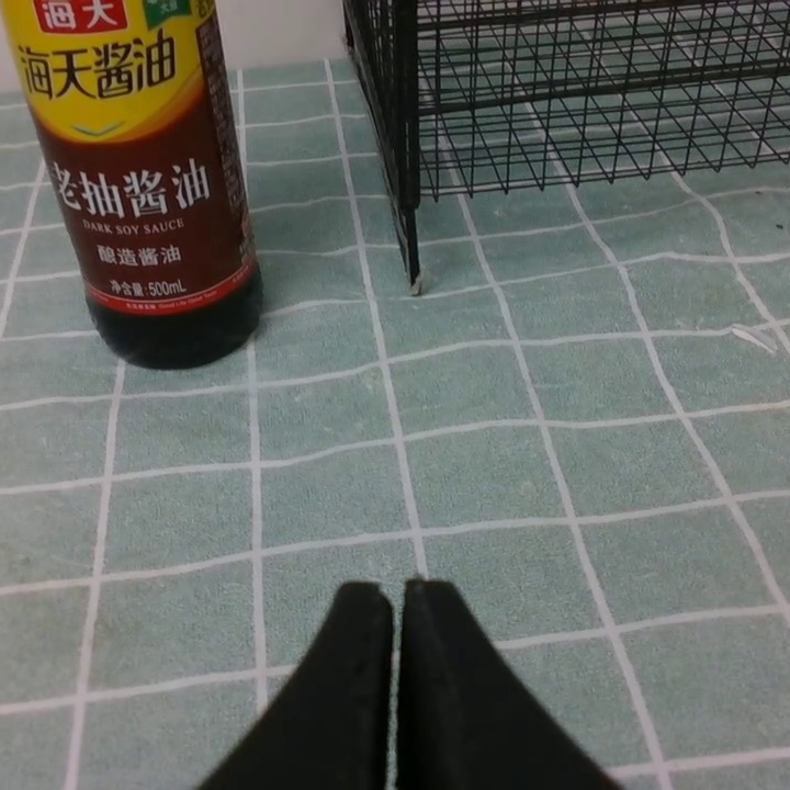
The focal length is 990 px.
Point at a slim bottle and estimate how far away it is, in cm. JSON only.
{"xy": [119, 58], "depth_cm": 27.1}
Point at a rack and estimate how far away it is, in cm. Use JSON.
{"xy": [538, 94], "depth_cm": 49.1}
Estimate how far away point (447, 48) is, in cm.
53.7
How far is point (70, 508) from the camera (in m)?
0.299
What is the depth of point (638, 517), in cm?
28.9
